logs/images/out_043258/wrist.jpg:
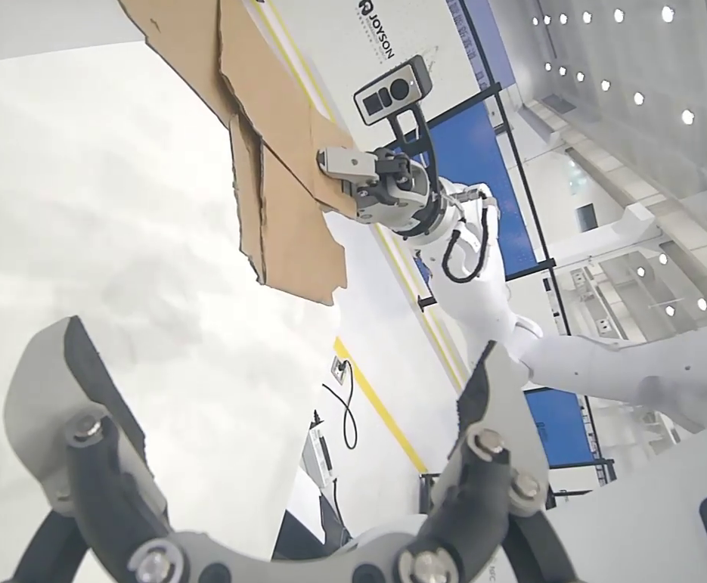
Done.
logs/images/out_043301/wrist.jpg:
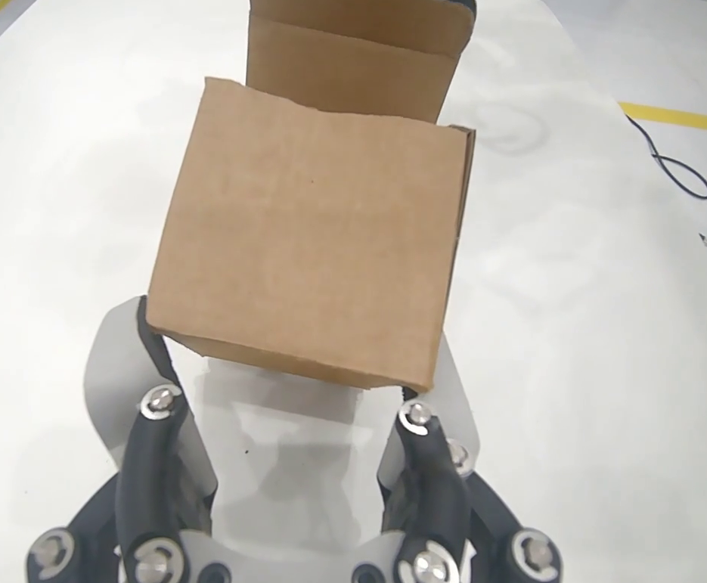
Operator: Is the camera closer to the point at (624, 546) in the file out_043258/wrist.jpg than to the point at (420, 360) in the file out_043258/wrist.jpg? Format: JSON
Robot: {"answer": true}
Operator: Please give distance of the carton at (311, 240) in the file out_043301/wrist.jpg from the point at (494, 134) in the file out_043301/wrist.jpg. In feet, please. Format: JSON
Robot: {"answer_ft": 0.9}
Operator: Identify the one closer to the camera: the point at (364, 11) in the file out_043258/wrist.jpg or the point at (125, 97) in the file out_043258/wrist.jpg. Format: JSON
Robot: {"answer": "point at (125, 97) in the file out_043258/wrist.jpg"}
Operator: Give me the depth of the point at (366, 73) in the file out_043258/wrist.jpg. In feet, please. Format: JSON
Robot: {"answer_ft": 9.1}
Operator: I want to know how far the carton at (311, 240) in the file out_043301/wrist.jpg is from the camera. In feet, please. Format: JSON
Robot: {"answer_ft": 0.3}
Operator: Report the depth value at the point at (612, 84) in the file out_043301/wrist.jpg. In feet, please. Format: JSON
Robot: {"answer_ft": 5.3}
